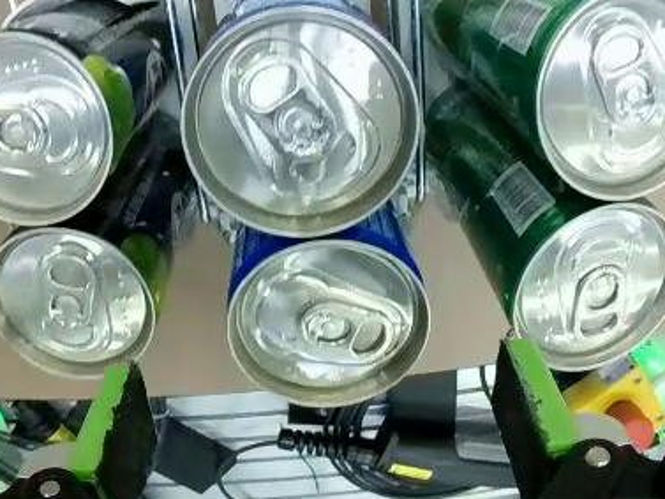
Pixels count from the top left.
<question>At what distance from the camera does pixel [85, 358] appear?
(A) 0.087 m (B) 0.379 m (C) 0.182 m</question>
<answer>C</answer>
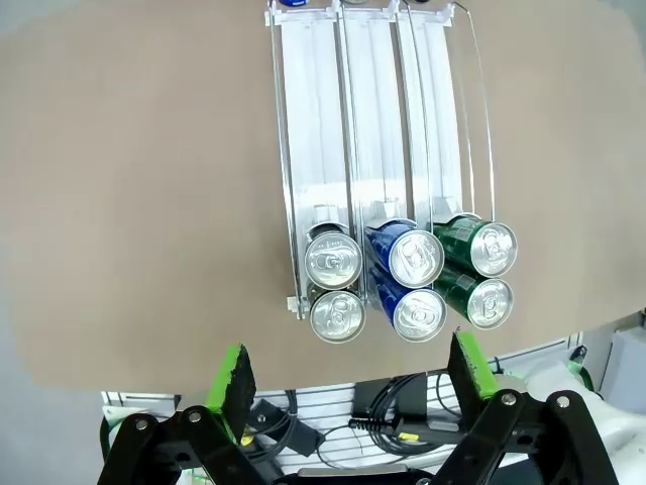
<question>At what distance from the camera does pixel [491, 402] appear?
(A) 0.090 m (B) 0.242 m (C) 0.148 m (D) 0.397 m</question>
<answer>A</answer>
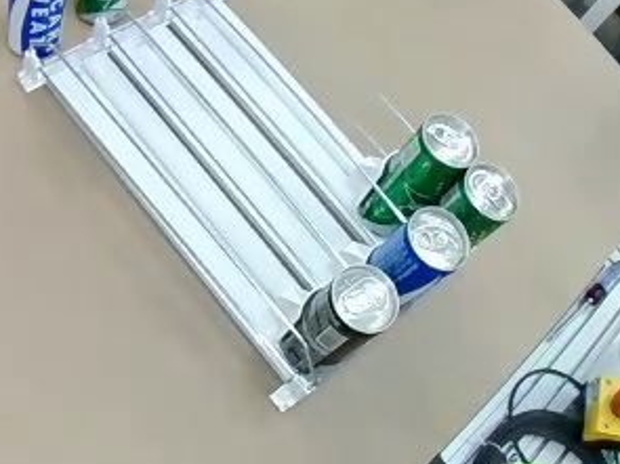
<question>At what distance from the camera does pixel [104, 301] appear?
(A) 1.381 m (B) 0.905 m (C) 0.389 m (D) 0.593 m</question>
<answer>D</answer>
